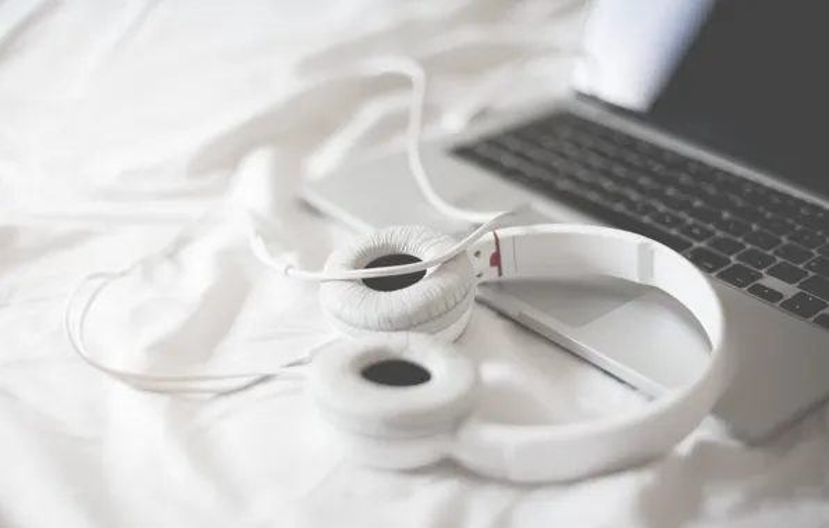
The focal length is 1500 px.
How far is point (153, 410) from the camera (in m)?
0.60
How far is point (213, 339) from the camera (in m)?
0.65
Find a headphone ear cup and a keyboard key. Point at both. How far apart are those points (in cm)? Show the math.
Headphone ear cup: pixel (394, 396), depth: about 55.0 cm
Keyboard key: pixel (786, 273), depth: about 64.8 cm
Offset across the image: about 17.4 cm
Depth offset = 64.8 - 55.0 = 9.8 cm
Distance = sqrt(offset across the image^2 + depth offset^2) = sqrt(17.4^2 + 9.8^2) = 20.0 cm
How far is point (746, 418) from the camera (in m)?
0.57
